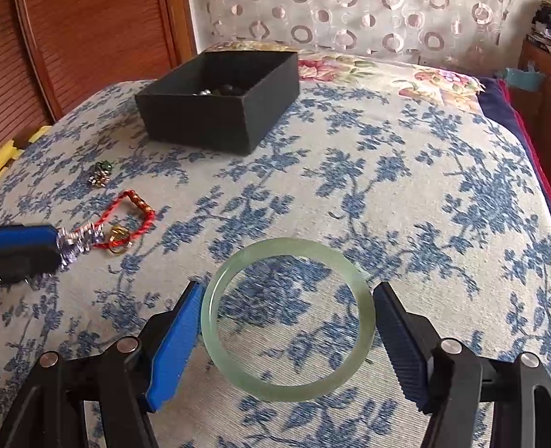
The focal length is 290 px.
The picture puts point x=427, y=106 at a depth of 29.1 centimeters.
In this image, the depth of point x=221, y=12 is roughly 180.5 centimeters.
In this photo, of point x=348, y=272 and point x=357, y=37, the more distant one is point x=357, y=37.
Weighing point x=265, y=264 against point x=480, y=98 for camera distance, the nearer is point x=265, y=264.
